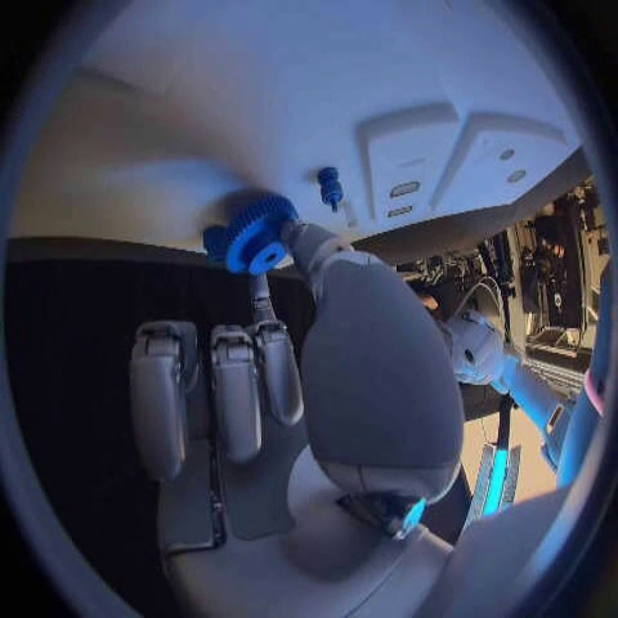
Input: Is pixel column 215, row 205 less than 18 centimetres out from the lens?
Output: yes
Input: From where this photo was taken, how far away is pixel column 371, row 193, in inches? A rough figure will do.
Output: 5 inches
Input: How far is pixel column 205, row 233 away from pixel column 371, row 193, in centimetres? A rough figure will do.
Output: 13 centimetres
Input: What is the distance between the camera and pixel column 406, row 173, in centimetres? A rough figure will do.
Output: 9 centimetres
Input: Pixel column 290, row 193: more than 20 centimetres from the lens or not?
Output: no
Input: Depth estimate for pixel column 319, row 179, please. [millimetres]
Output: 95 millimetres
